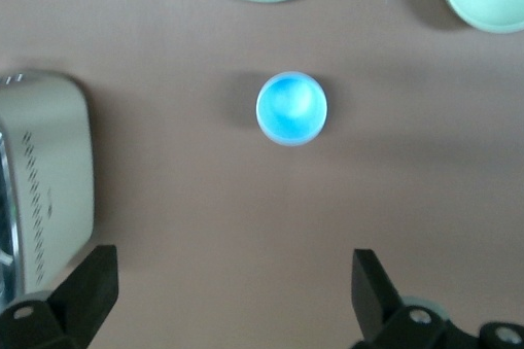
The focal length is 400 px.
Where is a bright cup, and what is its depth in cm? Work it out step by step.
Location: (292, 107)
Endpoints: (291, 72), (291, 145)
Apparent size = 145 − 72 = 73 px
Actual size ≈ 8.8 cm
Depth = focal length × actual size ÷ apparent size = 400 × 8.8 ÷ 73 = 48.2 cm
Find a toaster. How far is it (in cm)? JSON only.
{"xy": [11, 151], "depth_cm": 37.5}
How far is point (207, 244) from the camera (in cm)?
57.2
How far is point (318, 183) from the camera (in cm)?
54.1
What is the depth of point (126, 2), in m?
0.50
